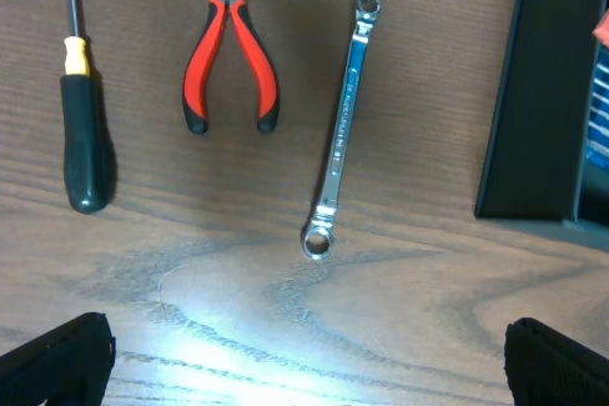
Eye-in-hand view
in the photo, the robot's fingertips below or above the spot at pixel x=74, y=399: above
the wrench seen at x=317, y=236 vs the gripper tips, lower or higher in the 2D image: higher
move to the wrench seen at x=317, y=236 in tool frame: 0.4 cm right, then 5.9 cm down, then 13.9 cm forward
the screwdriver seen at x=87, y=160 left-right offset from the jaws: 11.9 cm left
